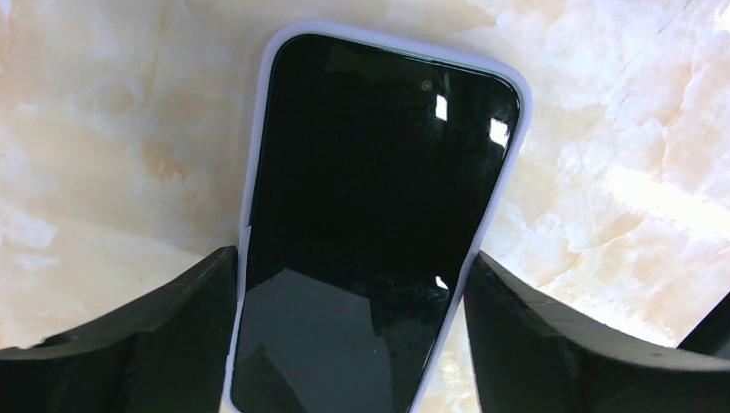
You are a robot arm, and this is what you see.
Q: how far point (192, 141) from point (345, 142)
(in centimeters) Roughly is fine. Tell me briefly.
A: About 5 cm.
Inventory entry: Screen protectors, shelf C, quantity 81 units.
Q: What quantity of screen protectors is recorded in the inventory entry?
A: 81 units
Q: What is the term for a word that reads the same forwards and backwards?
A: A word that reads the same in both directions is called a palindrome.
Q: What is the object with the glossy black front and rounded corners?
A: A smartphone
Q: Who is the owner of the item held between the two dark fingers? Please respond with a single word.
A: Unknown
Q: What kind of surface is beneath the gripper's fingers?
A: A marble-patterned surface
